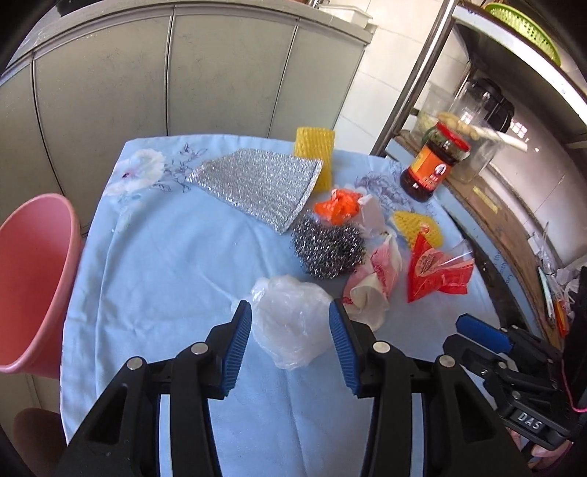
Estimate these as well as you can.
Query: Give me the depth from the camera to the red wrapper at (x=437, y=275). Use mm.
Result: 205mm
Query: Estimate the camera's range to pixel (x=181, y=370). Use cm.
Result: 6.2cm
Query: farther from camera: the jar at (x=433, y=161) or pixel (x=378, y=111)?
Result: pixel (x=378, y=111)
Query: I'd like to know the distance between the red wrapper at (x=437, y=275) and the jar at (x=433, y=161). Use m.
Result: 0.185m
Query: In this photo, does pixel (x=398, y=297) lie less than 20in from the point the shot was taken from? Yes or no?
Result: yes
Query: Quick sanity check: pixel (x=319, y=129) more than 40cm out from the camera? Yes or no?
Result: no
